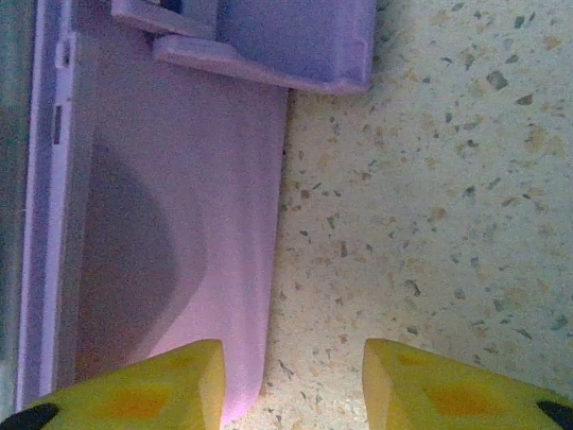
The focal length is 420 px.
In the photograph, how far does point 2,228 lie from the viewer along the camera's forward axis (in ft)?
0.261

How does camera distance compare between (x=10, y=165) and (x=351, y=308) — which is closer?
(x=10, y=165)

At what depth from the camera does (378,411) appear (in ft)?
0.266

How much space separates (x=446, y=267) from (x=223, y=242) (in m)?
0.057

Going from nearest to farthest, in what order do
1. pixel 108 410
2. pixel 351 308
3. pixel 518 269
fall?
pixel 108 410 → pixel 518 269 → pixel 351 308

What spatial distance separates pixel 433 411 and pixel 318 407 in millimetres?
67

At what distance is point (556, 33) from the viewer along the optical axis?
0.083m

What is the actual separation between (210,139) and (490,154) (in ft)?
0.214

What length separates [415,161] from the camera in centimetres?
10.2

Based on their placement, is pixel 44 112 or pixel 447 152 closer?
pixel 44 112

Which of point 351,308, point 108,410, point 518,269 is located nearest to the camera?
point 108,410

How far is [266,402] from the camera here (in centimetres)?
13.5

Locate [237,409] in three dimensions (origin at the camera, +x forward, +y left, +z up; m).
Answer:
(0.129, 0.015, -0.060)

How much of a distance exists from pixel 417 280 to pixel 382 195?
23 mm

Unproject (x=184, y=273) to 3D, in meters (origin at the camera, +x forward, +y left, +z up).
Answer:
(0.102, 0.025, -0.014)

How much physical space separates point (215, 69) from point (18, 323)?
0.213 feet

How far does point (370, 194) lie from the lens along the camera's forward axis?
0.362 ft

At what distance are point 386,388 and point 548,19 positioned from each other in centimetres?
8.0

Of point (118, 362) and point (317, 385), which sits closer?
point (118, 362)

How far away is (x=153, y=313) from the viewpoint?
0.313 feet

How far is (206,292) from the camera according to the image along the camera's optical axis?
0.109 metres

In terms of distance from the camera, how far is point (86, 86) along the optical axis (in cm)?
6.9

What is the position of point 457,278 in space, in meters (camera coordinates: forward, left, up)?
(0.096, -0.040, -0.015)
